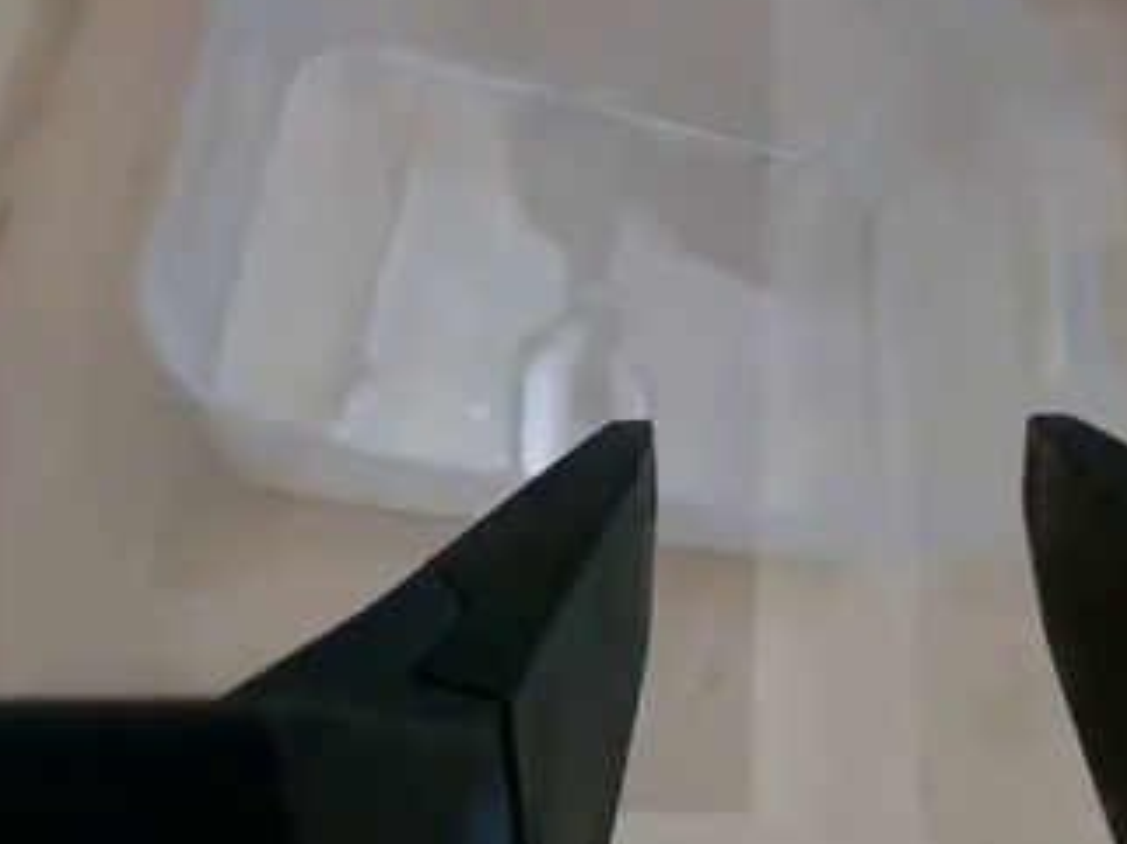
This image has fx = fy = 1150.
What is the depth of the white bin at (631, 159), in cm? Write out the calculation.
Actual size ≈ 26.8 cm
Edge pixels: (191, 97), (1081, 371)
Size in the image = sqrt((1081 - 191)^2 + (371 - 97)^2) = 931 px
Distance = focal length * actual size / size in the image = 1150 * 26.8 / 931 = 33.1 cm
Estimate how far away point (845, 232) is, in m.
0.347
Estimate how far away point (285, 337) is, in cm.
26.9
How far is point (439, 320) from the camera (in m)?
0.286
